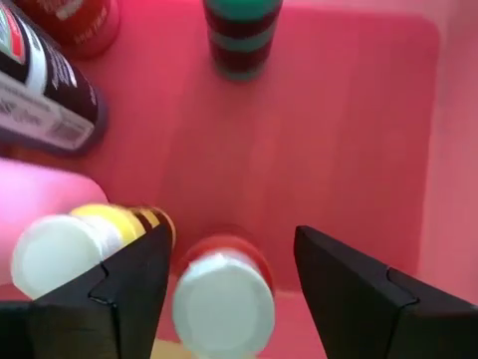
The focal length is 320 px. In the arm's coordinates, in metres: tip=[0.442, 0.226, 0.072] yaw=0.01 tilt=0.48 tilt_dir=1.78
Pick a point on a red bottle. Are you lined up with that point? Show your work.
Red bottle: at (219, 293)
Where the gripper would land: (231, 238)
Offset right in the image: about -0.003 m
Offset up in the image: about -0.013 m
Image right, in the arm's axes = (cos(yaw), sin(yaw)) = (cos(0.01), sin(0.01)) = (1.000, 0.010)
Image up, in the arm's axes = (-sin(yaw), cos(yaw)) = (-0.010, 1.000)
Move = offset right * image right + offset up * image up = -0.003 * (1.000, 0.010) + (-0.013) * (-0.010, 1.000) = (-0.003, -0.013) m
New position = tip + move = (0.442, 0.226) + (-0.003, -0.013) = (0.439, 0.213) m
Distance to move = sqrt((-0.003)^2 + (-0.013)^2) = 0.013 m
Lined up (within 0.02 m)? 0.013 < 0.02, so yes
